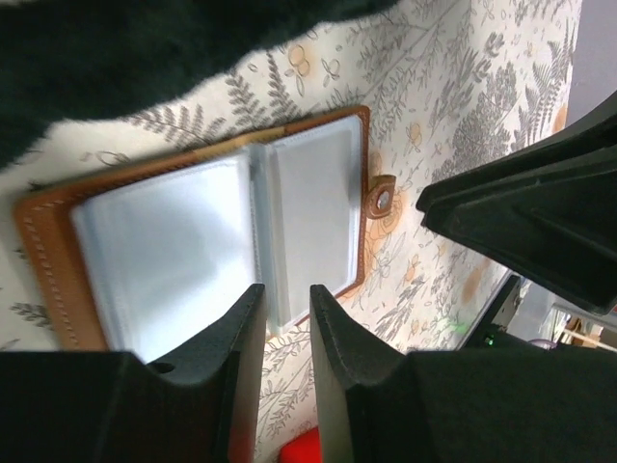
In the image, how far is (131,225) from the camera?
0.419 ft

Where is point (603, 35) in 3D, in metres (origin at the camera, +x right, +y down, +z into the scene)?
(0.332, -0.220, 0.474)

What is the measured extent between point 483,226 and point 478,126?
0.555ft

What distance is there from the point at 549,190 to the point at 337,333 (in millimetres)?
122

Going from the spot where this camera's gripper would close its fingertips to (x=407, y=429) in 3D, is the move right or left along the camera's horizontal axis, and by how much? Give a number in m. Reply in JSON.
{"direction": "right", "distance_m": 0.017}

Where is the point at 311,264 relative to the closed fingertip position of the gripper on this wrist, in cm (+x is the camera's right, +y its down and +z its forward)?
(0.9, -0.4, 5.4)

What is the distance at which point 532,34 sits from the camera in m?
0.343

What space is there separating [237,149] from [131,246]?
0.054 m

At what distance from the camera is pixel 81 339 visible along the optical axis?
0.133m

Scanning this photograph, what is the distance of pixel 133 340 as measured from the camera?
0.463 ft

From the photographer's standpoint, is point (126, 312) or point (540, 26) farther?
point (540, 26)

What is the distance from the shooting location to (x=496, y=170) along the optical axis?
0.187 meters

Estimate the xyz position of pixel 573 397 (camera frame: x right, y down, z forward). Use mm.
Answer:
(21, 13, 32)

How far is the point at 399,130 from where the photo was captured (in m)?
0.242

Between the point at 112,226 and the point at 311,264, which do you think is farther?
the point at 311,264

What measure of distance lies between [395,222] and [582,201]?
11.6 centimetres

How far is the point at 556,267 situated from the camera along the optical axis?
17.7cm

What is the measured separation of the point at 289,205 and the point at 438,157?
0.491 feet

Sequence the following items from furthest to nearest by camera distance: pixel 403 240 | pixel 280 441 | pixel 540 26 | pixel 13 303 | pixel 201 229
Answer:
1. pixel 540 26
2. pixel 403 240
3. pixel 280 441
4. pixel 201 229
5. pixel 13 303

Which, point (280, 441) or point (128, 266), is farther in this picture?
point (280, 441)

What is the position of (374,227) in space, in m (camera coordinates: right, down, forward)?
(0.040, -0.003, 0.254)

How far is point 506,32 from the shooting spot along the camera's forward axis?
1.007 ft

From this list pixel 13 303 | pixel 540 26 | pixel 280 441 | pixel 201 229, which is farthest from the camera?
pixel 540 26

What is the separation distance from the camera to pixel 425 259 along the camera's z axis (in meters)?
0.322

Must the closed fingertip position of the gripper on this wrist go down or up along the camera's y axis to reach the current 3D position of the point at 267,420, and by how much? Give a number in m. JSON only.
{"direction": "down", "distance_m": 0.086}

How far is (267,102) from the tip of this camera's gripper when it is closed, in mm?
75

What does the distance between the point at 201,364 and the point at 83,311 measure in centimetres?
7.7
